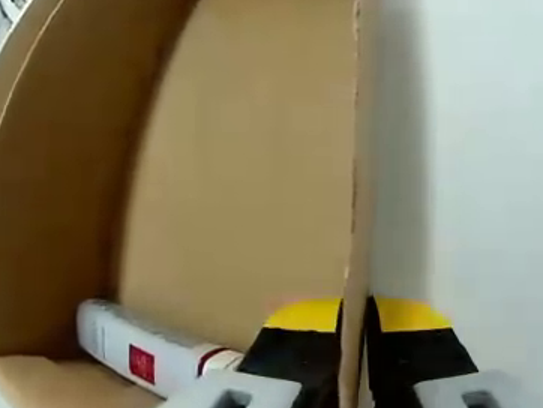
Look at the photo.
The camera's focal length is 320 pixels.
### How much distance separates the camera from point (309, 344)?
7.9 centimeters

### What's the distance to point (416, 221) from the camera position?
12.6 centimeters

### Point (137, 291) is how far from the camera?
16.0 centimeters

